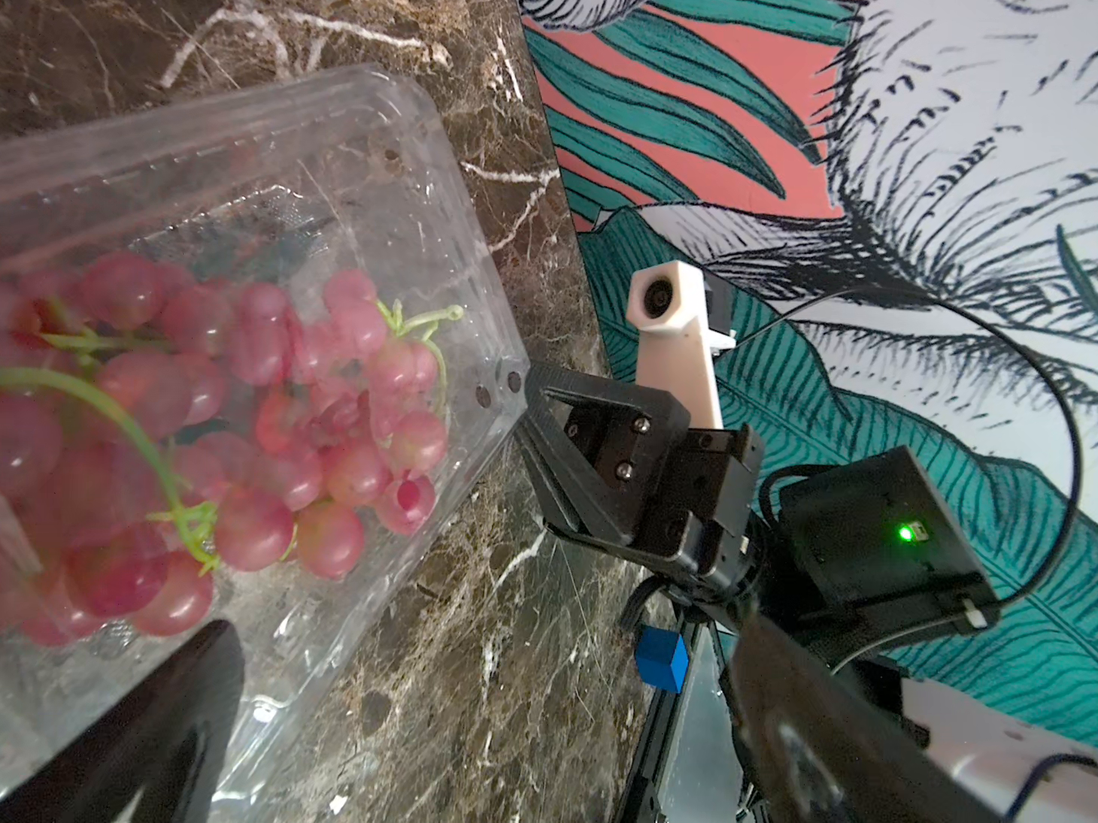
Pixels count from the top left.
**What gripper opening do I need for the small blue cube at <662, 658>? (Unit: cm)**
4.4 cm

